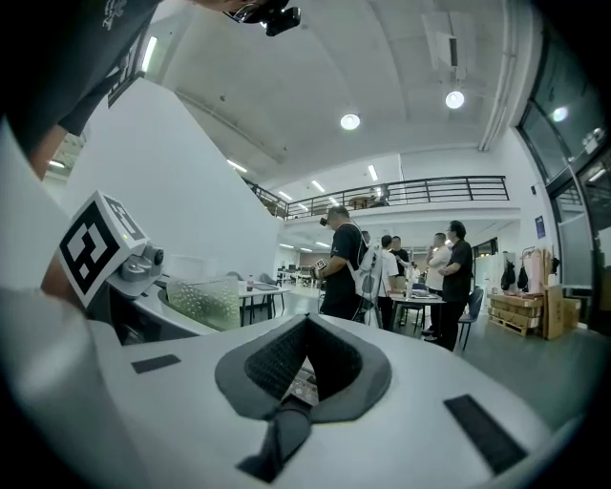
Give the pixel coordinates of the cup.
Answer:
(204, 300)

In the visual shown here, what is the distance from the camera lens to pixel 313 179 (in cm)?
695.7

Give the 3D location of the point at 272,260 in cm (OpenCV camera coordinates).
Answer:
(-82.6, 39.5, 341.4)

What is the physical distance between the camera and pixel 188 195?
5.977 feet

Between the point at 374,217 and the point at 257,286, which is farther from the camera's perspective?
the point at 374,217

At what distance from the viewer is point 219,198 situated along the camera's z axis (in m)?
2.29

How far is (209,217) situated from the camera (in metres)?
2.15

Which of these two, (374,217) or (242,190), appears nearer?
(242,190)

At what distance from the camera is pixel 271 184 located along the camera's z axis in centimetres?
698.1

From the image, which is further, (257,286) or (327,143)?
(327,143)

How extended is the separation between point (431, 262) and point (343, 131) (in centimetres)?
496.9

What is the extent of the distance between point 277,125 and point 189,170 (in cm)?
400.8

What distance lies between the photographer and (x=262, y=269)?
310.2 centimetres

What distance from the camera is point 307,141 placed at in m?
4.93

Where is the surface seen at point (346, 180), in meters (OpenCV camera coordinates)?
(1.947, -3.129, 6.745)

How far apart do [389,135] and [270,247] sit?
5.11 meters

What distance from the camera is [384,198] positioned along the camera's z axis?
4.07 metres

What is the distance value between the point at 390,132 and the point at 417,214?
292.8cm
